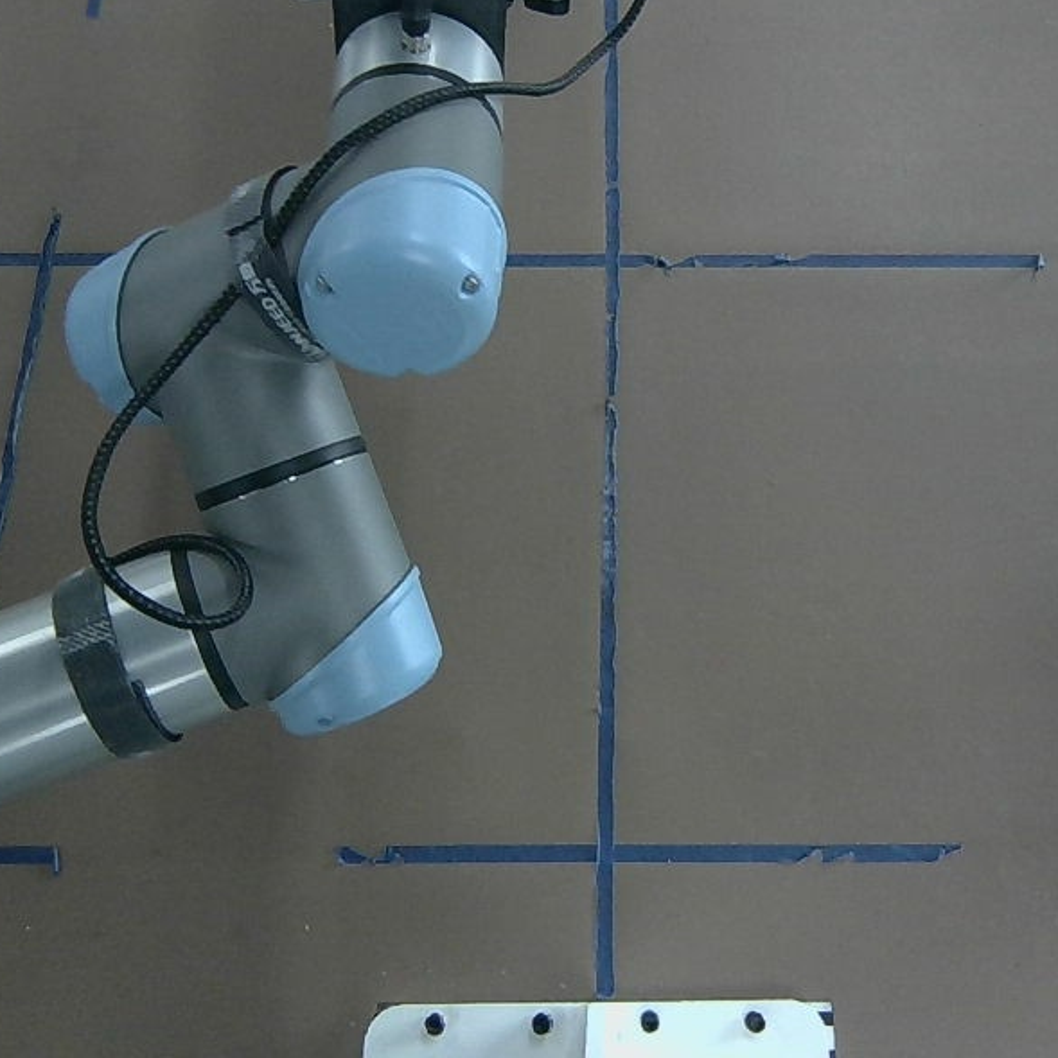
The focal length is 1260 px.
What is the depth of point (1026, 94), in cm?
94.7
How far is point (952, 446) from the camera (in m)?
0.85
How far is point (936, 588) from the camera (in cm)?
81.8
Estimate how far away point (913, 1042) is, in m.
0.72
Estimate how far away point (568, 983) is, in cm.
73.1
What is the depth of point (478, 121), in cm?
51.8
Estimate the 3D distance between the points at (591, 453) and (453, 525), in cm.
10.3
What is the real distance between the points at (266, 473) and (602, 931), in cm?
38.3
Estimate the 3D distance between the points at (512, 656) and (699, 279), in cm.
29.4
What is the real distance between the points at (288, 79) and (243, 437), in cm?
51.6
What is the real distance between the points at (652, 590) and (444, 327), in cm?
37.3
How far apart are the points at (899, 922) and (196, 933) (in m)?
0.41
